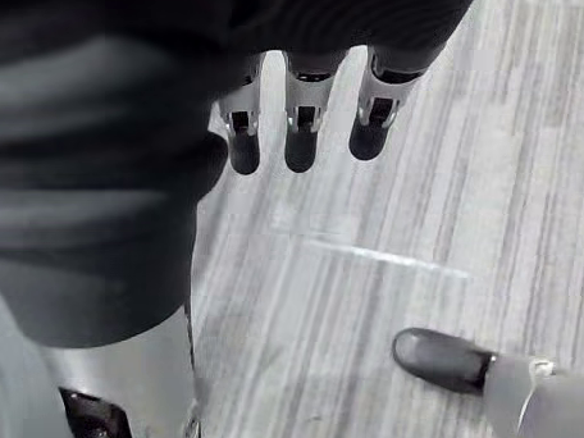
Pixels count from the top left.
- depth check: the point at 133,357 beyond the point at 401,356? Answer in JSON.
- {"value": false}
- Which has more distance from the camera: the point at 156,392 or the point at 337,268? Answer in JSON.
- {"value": "point at 337,268"}
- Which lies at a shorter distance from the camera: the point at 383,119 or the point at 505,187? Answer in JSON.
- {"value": "point at 383,119"}
